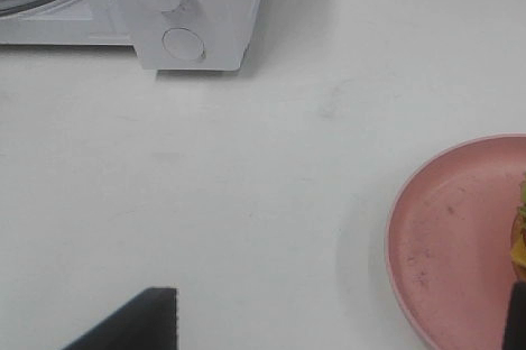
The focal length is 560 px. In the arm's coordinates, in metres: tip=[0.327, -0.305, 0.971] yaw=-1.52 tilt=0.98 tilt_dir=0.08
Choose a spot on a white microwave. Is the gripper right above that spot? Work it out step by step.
White microwave: at (174, 0)
Where the gripper would land: below the image
Offset right in the image ≈ -0.130 m
Offset up in the image ≈ 0.331 m
Image right, in the arm's axes = (cos(yaw), sin(yaw)) = (cos(-1.52), sin(-1.52)) = (0.051, -0.999)
Image up, in the arm's axes = (-sin(yaw), cos(yaw)) = (0.999, 0.051)
Move = offset right * image right + offset up * image up = -0.130 * (0.051, -0.999) + 0.331 * (0.999, 0.051) = (0.324, 0.147) m
Target = tip + move = (0.327, -0.305) + (0.324, 0.147) = (0.651, -0.158) m
Length of the move = sqrt(0.324^2 + 0.147^2) = 0.356 m
Lined up (within 0.02 m)? 0.356 >= 0.02, so no
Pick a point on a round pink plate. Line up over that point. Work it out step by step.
Round pink plate: at (453, 248)
Where the gripper would land: below the image
Offset right in the image ≈ 0.080 m
Offset up in the image ≈ 0.147 m
Image right, in the arm's axes = (cos(yaw), sin(yaw)) = (cos(-1.52), sin(-1.52)) = (0.051, -0.999)
Image up, in the arm's axes = (-sin(yaw), cos(yaw)) = (0.999, 0.051)
Move = offset right * image right + offset up * image up = 0.080 * (0.051, -0.999) + 0.147 * (0.999, 0.051) = (0.151, -0.072) m
Target = tip + move = (0.327, -0.305) + (0.151, -0.072) = (0.478, -0.377) m
Length of the move = sqrt(0.151^2 + (-0.072)^2) = 0.167 m
Already lined up (within 0.02 m)? 0.167 >= 0.02, so no
